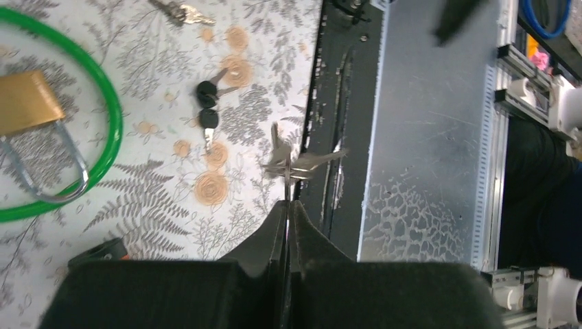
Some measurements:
> If a robot asked for the leftmost of the key at (206,116) and the brass padlock at (31,109) picked the key at (206,116), did it make a mistake?
Yes
> In a left-right mirrored copy of the photo, which side of the key at (206,116) is the brass padlock at (31,109) on, right or left?
Right
